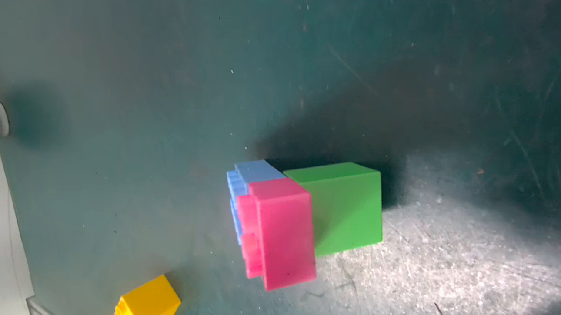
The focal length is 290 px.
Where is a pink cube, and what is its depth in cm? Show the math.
Location: (276, 207)
Edges: (241, 238), (312, 230)
Size in the image = sqrt((312 - 241)**2 + (238 - 230)**2) = 71 px
Physical size ~ 2.8 cm
Distance = focal length * physical size / size in the image = 290 * 2.8 / 71 = 11.4 cm
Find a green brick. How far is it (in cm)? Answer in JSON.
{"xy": [343, 187], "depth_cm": 12.8}
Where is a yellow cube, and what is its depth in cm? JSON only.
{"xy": [146, 308], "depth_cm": 26.3}
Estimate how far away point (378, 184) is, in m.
0.14
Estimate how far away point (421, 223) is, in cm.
14.9
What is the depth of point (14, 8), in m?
0.38
